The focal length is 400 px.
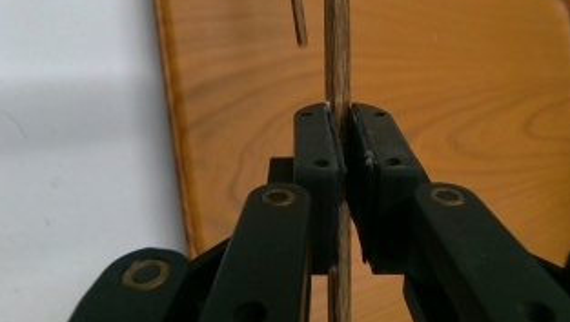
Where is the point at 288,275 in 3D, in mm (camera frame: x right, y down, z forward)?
(1, 16, 56)

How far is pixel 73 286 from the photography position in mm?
152

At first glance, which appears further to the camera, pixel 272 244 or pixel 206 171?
pixel 206 171

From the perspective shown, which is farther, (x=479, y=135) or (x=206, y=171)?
(x=479, y=135)

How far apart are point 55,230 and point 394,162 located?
12.8 cm

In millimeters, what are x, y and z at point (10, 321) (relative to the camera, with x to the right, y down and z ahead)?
(-91, 53, 140)

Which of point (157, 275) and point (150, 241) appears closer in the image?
point (157, 275)

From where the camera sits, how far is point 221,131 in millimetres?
178

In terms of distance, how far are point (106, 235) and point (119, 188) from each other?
0.018 meters

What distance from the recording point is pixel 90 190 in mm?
156

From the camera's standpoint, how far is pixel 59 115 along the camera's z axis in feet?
0.502

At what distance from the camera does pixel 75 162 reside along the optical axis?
155 millimetres

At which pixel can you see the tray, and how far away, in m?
(474, 102), 0.264 m

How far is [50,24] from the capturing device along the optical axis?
15.3 centimetres

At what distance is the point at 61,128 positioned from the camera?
153 millimetres

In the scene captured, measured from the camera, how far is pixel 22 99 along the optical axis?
0.148 meters

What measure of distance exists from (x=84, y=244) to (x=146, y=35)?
0.087 meters

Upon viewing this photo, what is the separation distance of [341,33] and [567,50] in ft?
1.161
